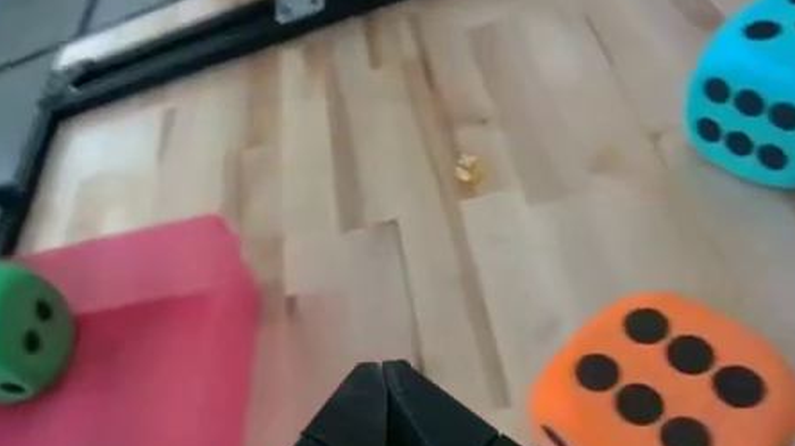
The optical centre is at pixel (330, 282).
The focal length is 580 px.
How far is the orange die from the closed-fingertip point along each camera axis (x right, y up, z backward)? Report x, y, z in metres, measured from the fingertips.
(0.117, -0.028, -0.104)
